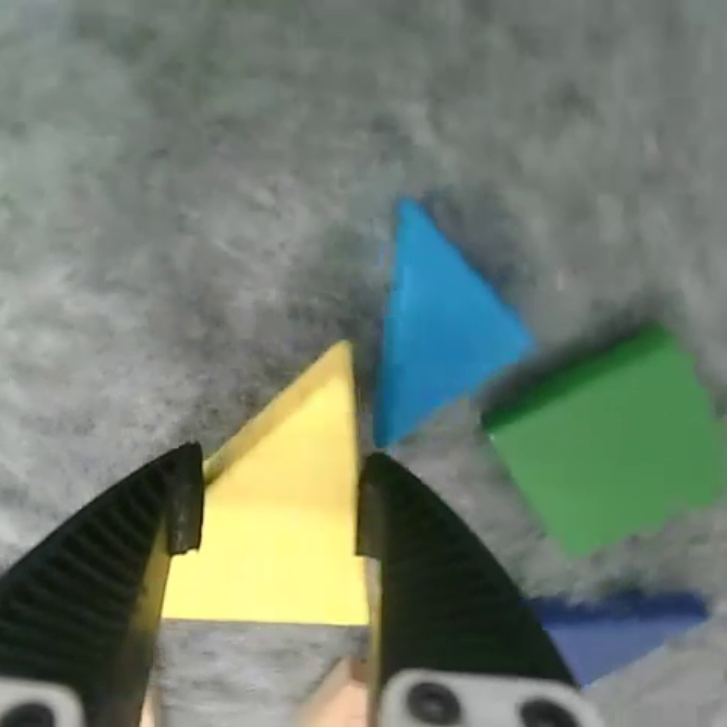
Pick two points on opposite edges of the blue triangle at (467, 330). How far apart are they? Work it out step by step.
Physical size ≈ 2.5 cm
Endpoints: (384, 321), (531, 337)
Size in pixels = √((531 − 384)² + (337 − 321)²) = 148 px
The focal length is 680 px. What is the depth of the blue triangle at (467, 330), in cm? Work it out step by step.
Depth = focal length × physical size / size in pixels = 680 × 2.5 / 148 = 11.5 cm
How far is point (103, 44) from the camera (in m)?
0.10
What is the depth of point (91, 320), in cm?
12.1
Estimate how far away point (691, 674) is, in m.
0.19
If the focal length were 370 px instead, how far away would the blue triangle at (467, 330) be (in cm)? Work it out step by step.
Depth = focal length × physical size / size in pixels = 370 × 2.5 / 148 = 6.2 cm
